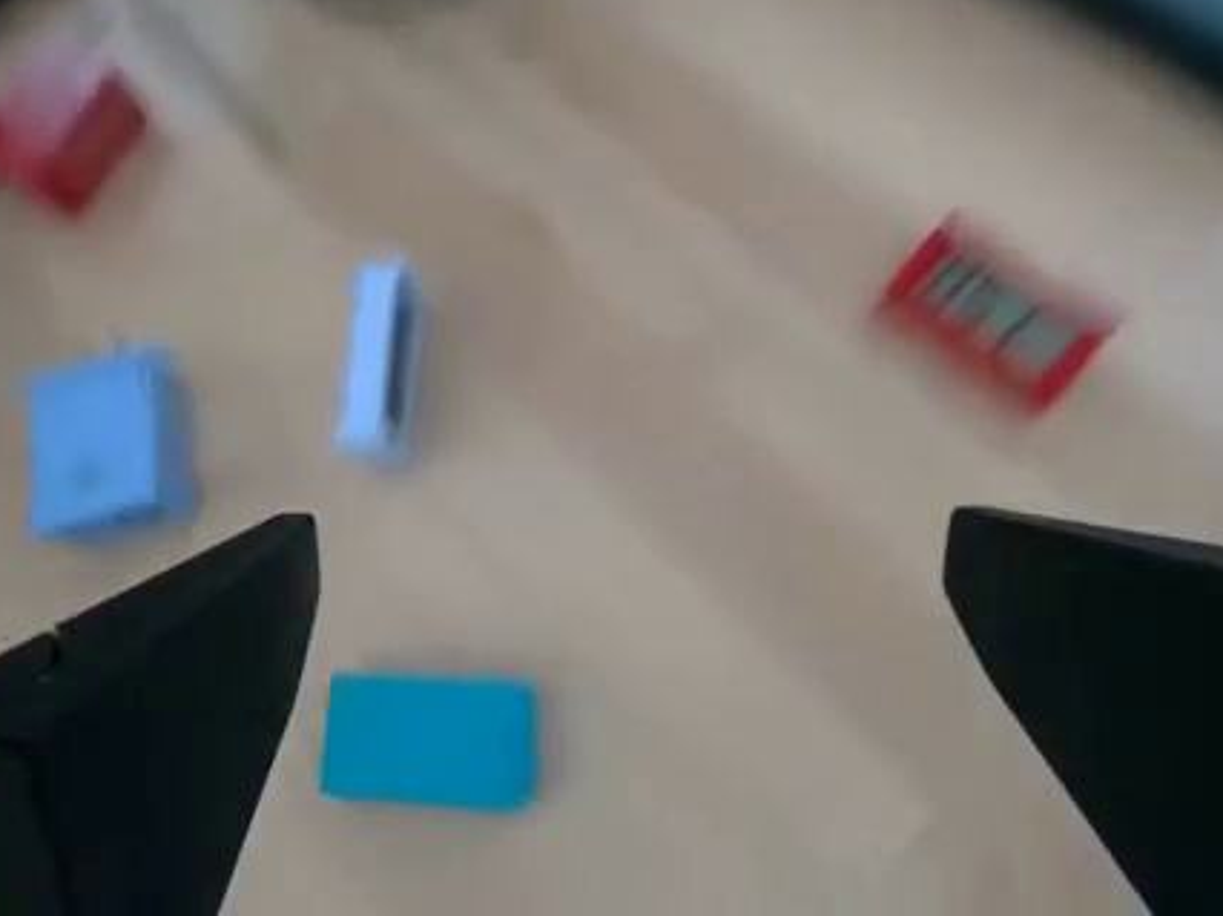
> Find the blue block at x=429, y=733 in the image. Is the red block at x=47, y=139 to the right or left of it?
left
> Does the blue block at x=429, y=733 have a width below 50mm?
yes
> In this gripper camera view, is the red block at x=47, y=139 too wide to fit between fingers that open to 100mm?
no
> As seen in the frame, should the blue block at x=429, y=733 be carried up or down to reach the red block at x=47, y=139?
up
